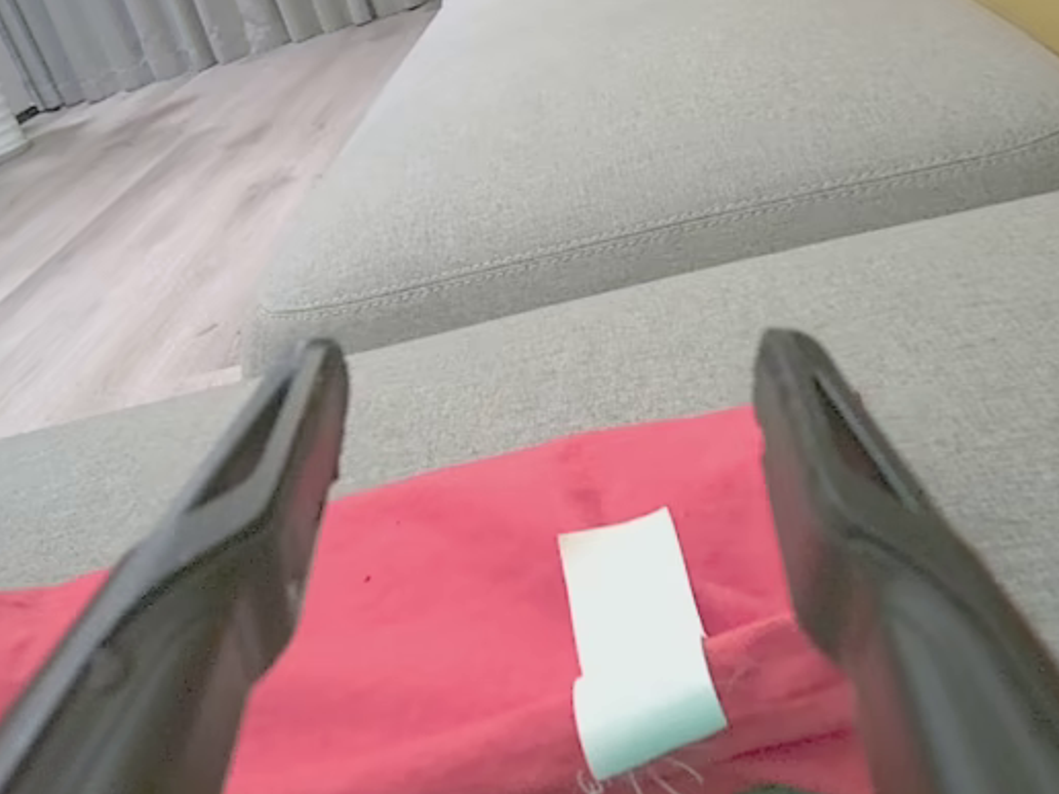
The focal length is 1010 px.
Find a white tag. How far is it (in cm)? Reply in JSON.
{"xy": [649, 710], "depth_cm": 18.0}
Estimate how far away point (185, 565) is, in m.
0.08
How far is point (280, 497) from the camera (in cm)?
8.5
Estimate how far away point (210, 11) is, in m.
3.71
